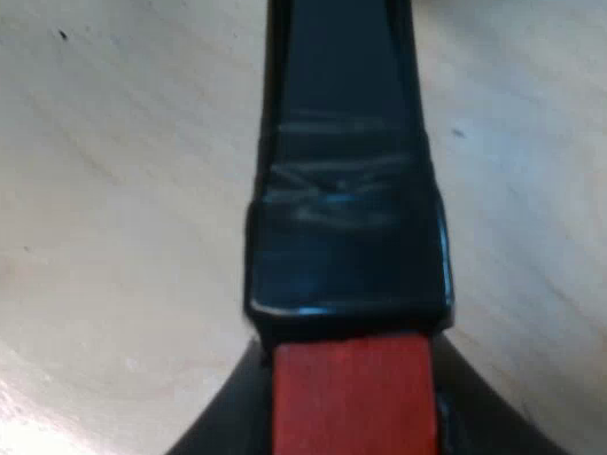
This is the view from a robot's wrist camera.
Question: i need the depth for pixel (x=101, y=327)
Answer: about 20.2 centimeters

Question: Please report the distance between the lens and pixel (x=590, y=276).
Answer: about 19.6 centimeters

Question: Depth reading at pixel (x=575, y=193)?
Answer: about 20.4 centimeters

